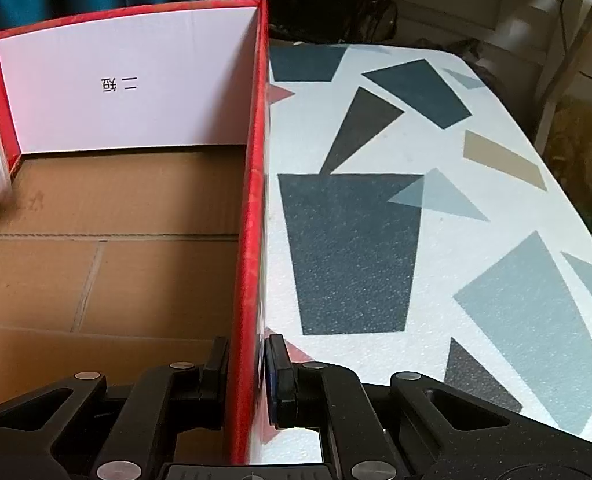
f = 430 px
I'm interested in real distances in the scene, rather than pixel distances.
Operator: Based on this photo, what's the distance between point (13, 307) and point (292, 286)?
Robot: Around 18.4 cm, point to point.
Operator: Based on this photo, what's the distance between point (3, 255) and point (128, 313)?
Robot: Around 11.8 cm, point to point.
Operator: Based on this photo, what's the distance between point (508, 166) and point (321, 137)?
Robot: Around 18.1 cm, point to point.
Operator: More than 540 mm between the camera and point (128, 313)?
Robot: No
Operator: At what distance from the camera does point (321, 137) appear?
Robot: 38.1 cm.
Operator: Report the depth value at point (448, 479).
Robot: Roughly 5.4 cm.
